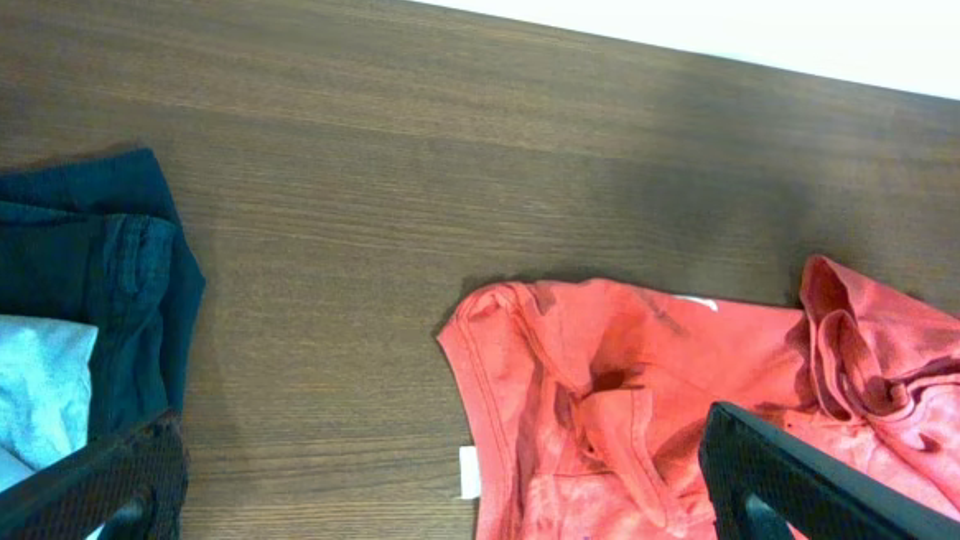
Input: How far forward along the gripper's axis does the cloth at (598, 361) sit relative to the gripper's fingertips, in mm?
Output: 253mm along the approach axis.
Input: Along the gripper frame's vertical axis, how far is the small white tag at (470, 458) from where the gripper points, in mm?
Output: Nudge it 224mm down.
Input: how far sideways is the cloth at (598, 361) from the tool tip
Answer in mm.
Output: 114mm right to line up with the cloth at (598, 361).
Input: Tell me how far into the scene the small white tag at (470, 458) sits, measured from the camera. Answer in mm.
Output: The small white tag at (470, 458) sits about 371mm away.
Input: Figure out whether the small white tag at (470, 458) lies left or right of the hand.
Output: The answer is right.
